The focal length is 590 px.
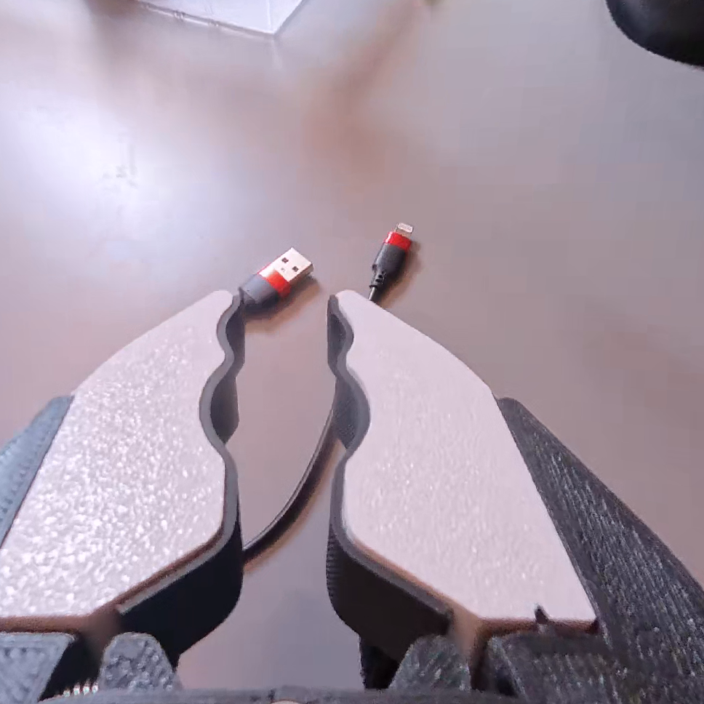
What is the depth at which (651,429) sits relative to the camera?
0.205 m

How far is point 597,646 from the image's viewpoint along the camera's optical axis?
0.215ft

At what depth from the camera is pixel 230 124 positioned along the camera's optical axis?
27.1 centimetres

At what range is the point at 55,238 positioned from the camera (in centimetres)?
23.4

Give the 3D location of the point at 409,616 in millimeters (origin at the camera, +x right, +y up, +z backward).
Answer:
(6, -30, -69)

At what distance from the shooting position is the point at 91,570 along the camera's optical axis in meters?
0.065

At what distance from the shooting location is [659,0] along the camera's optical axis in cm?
29.4

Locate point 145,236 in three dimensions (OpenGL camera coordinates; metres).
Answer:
(-0.090, 0.049, -0.236)

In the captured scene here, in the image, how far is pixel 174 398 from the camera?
91 millimetres

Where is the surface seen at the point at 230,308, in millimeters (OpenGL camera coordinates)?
(-26, 9, -116)

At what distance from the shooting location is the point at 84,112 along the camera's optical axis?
10.74 inches

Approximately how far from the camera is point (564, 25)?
0.312 meters
